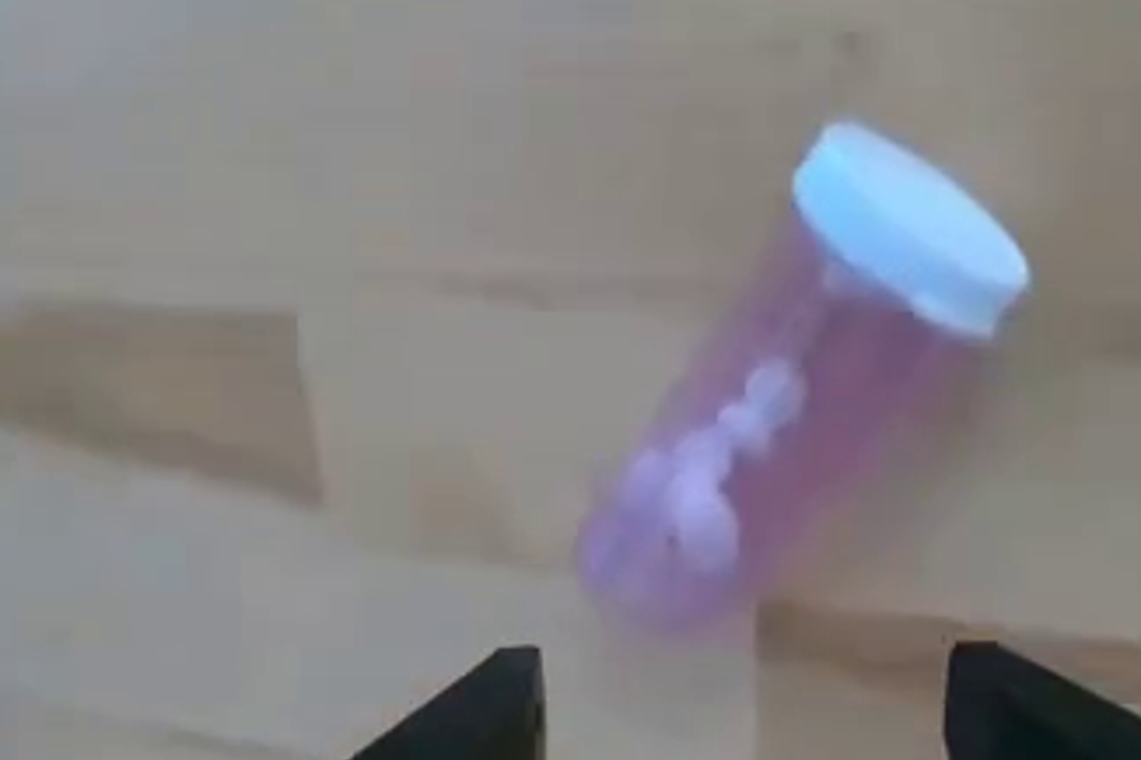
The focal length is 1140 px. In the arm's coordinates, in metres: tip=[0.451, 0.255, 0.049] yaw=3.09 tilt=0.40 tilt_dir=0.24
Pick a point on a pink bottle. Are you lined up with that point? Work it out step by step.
Pink bottle: pixel (782, 390)
Going straight down, the gripper lands at: (872, 481)
Gap right in the picture ≈ -0.013 m
Gap up in the picture ≈ 0.011 m
Picture right, in the arm's axes = (cos(yaw), sin(yaw)) = (cos(3.09), sin(3.09)) = (-0.999, 0.052)
Picture up, in the arm's axes = (-sin(yaw), cos(yaw)) = (-0.052, -0.999)
Move = gap right × picture right + gap up × picture up = -0.013 × (-0.999, 0.052) + 0.011 × (-0.052, -0.999) = (0.012, -0.012) m
New position = tip + move = (0.451, 0.255) + (0.012, -0.012) = (0.463, 0.243) m
Distance to move = √(0.012² + (-0.012)²) = 0.017 m
Lined up (within 0.02 m)? 0.017 < 0.02, so yes
